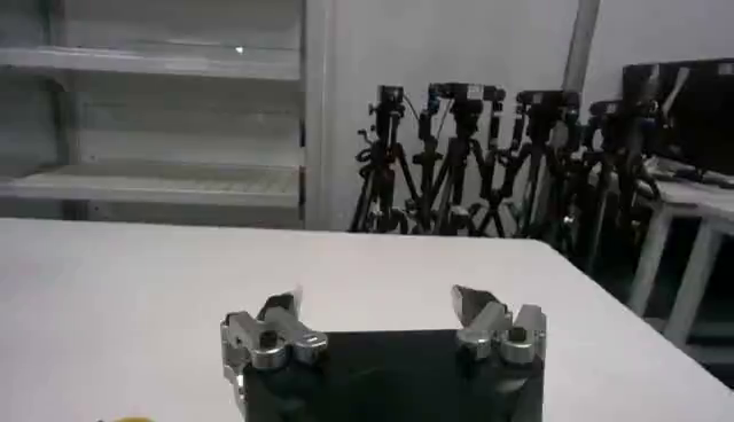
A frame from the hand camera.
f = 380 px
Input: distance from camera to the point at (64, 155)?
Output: about 1.41 meters
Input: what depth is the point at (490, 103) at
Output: about 1.46 meters
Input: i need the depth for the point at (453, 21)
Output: about 1.55 meters
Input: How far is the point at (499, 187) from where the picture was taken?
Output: about 1.51 meters
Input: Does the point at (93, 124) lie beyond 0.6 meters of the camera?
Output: yes
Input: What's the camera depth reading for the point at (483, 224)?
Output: about 1.44 meters
